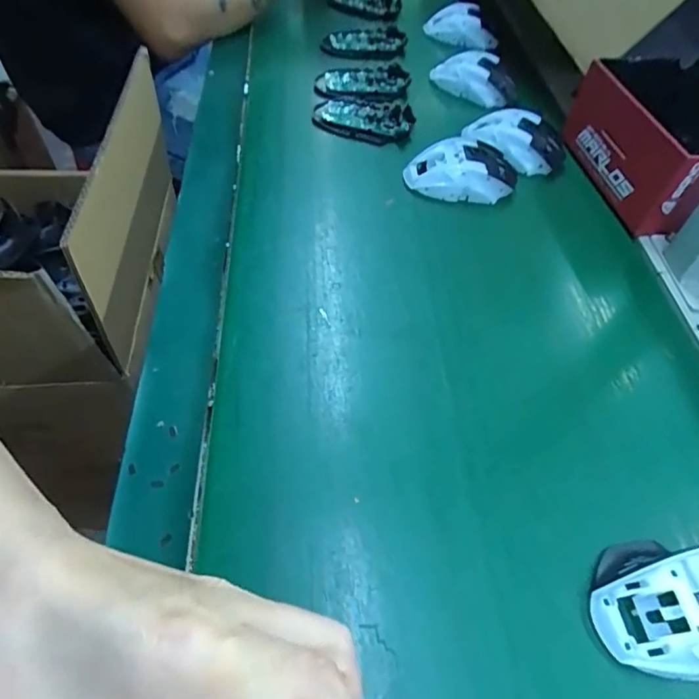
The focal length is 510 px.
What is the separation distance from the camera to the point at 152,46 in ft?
2.35

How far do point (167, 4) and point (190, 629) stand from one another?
2.230 ft

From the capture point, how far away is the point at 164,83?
2.841 feet

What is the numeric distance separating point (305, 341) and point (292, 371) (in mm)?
29

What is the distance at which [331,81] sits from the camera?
621mm

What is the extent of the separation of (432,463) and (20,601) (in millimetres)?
249

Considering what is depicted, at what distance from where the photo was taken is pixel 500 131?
0.55 meters

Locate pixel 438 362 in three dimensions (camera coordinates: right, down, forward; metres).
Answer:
(0.070, 0.011, 0.401)

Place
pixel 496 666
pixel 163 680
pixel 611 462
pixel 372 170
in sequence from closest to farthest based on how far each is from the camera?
pixel 163 680, pixel 496 666, pixel 611 462, pixel 372 170

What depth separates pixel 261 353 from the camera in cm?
39.2

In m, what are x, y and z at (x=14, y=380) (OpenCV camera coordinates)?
(-0.330, 0.031, 0.499)

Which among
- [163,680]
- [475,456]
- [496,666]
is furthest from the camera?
[475,456]

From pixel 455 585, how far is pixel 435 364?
161 mm

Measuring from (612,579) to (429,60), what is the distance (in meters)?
0.65

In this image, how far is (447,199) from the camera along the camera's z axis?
513 millimetres

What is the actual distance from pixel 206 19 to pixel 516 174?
17.54 inches

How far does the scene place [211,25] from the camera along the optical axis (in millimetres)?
670

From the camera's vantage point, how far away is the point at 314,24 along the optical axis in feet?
2.33

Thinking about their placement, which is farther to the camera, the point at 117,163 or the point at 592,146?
the point at 592,146

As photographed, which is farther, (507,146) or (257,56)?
(257,56)

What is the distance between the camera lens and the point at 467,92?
0.63 metres

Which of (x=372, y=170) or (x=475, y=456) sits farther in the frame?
(x=372, y=170)

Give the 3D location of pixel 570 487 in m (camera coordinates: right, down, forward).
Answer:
(0.163, 0.102, 0.375)
